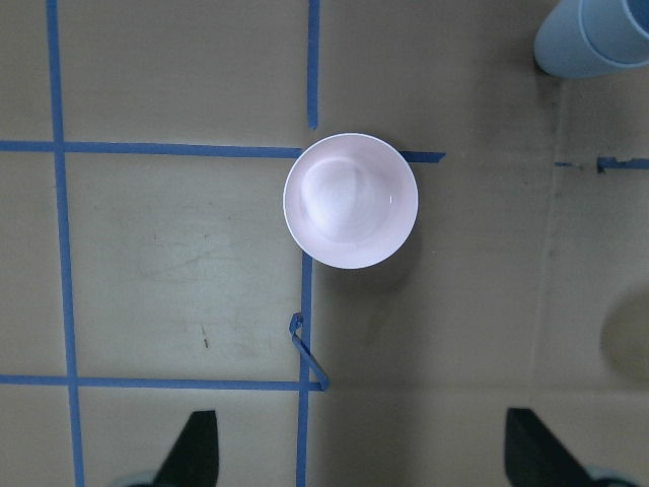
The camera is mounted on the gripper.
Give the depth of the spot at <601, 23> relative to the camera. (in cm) 31.8 centimetres or so.
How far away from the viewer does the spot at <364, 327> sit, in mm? Looks like 483 millimetres.
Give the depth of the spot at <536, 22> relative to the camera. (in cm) Close to 43.3 centimetres.
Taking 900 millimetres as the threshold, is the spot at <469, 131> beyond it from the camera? no
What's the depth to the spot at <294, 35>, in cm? The spot at <294, 35> sits about 43.2 centimetres away.
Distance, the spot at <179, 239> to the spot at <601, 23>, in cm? About 39.3 centimetres.
